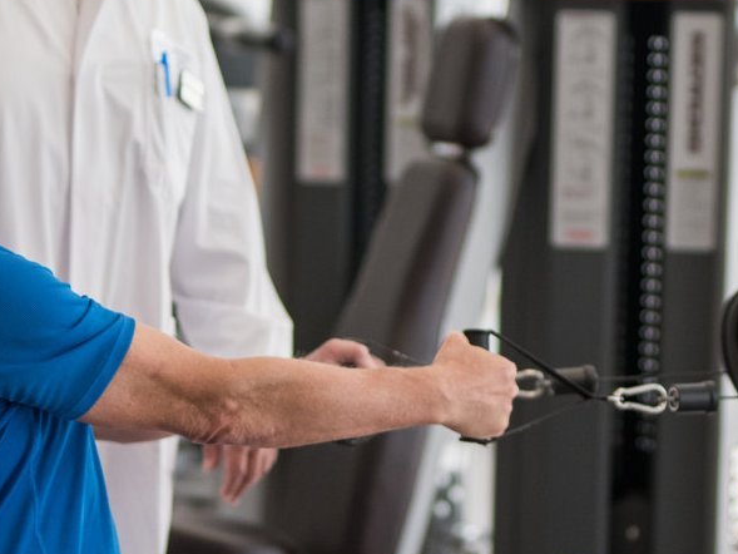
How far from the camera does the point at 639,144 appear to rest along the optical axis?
12.2ft

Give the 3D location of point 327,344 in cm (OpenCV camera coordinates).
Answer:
(-5, 8, 238)

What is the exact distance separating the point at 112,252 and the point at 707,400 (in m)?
0.81

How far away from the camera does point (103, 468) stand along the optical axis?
2.72 metres

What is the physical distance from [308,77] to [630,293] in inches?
48.0

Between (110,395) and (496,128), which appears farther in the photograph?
(496,128)

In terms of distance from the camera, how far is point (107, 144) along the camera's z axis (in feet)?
8.97

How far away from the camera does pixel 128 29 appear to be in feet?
9.07

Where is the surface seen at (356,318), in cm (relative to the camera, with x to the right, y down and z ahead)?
(-2, 7, 374)

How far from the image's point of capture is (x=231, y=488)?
102 inches

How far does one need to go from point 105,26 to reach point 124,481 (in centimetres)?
59

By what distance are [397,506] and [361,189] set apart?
1.31 meters

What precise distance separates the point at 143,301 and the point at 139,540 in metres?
0.31

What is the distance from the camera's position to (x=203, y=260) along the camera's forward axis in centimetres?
288

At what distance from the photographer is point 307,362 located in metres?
2.11

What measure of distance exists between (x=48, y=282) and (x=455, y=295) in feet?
5.82

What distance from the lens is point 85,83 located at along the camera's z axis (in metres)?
2.70

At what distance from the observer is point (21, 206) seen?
267 centimetres

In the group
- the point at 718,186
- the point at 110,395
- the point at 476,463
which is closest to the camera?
the point at 110,395

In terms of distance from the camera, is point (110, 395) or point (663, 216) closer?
point (110, 395)

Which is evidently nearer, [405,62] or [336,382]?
[336,382]

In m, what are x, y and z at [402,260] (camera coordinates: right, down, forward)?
(0.06, -0.03, 3.67)

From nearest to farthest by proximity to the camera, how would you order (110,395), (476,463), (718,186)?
(110,395) < (718,186) < (476,463)
